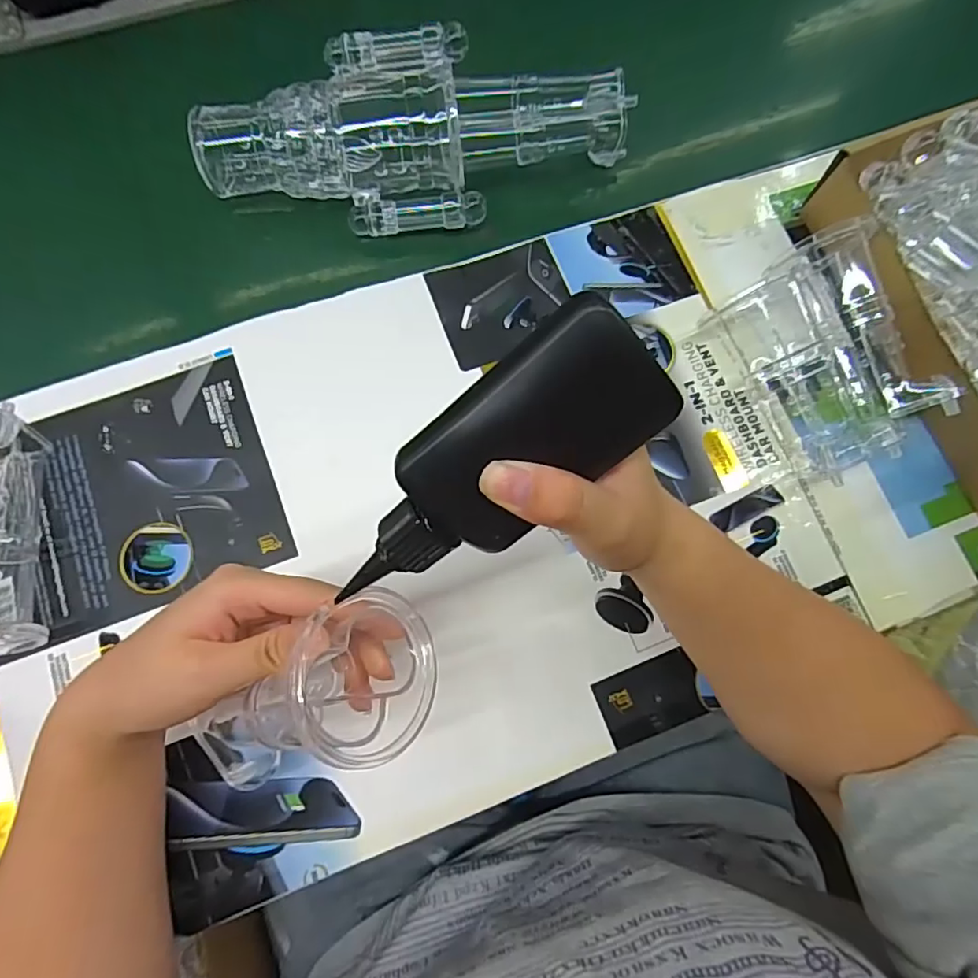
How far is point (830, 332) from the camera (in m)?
0.34
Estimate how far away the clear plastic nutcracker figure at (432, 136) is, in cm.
39.8
